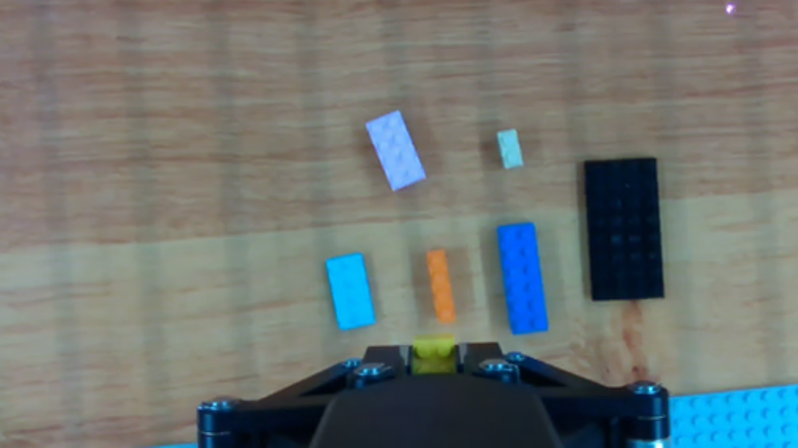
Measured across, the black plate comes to 3.2 cm.
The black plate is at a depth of 32.2 cm.
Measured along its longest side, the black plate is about 6.3 cm.
